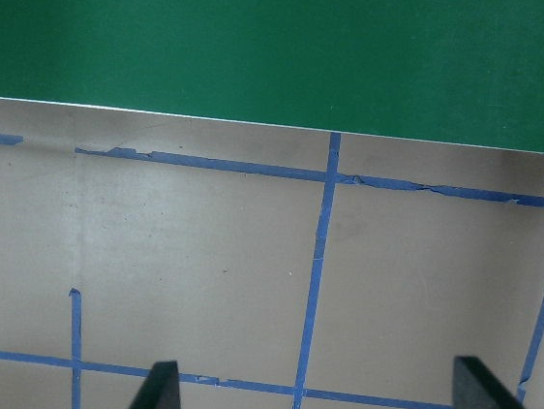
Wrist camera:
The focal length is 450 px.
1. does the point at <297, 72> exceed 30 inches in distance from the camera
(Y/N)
N.
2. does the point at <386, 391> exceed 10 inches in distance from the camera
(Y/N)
Y.
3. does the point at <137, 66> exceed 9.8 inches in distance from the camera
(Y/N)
Y.
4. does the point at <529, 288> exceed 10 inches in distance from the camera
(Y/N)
Y.
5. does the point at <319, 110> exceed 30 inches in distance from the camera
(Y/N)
N.
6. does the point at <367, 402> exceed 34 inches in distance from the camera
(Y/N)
N.
